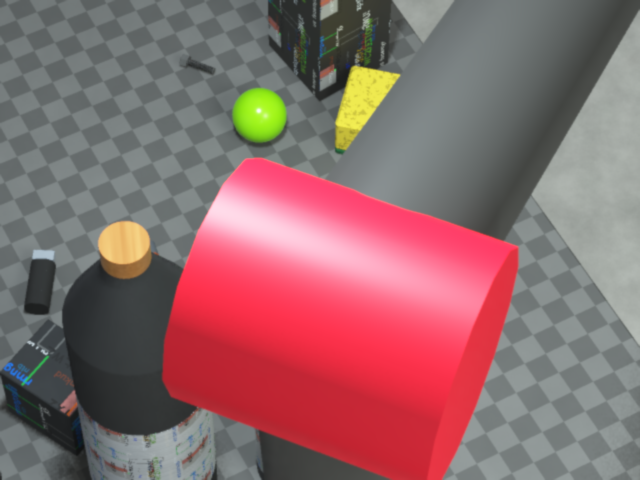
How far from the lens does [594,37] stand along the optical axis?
959 mm

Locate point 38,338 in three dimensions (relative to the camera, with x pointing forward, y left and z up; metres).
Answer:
(1.459, 0.200, -0.070)

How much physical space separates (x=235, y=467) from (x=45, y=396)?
0.479 ft

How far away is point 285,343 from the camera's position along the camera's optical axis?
77.7 cm

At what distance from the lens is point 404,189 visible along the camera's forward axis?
0.829 m

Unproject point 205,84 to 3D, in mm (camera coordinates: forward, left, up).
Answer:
(1660, 92, 125)

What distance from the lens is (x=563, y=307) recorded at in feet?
5.070

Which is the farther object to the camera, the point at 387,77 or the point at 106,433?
the point at 387,77

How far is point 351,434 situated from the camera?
785 millimetres

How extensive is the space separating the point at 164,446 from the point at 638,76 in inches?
52.92

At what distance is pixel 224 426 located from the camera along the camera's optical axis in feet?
4.880

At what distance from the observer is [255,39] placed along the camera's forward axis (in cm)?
168.6

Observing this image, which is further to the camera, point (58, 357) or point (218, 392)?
point (58, 357)

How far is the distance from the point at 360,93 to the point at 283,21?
8.8cm

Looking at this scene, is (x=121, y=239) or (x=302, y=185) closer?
(x=302, y=185)

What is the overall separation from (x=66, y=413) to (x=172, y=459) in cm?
11.6

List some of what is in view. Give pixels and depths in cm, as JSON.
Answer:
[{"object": "plug", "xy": [40, 282], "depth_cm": 153.5}, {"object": "ball", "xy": [259, 115], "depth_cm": 159.5}]

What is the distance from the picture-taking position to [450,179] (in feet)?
2.766
